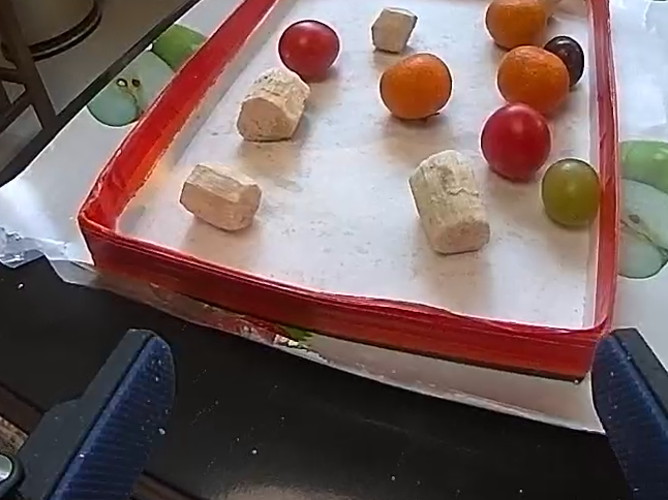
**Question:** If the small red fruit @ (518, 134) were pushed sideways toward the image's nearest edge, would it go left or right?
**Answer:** right

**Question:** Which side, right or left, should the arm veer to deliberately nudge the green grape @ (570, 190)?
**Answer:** right

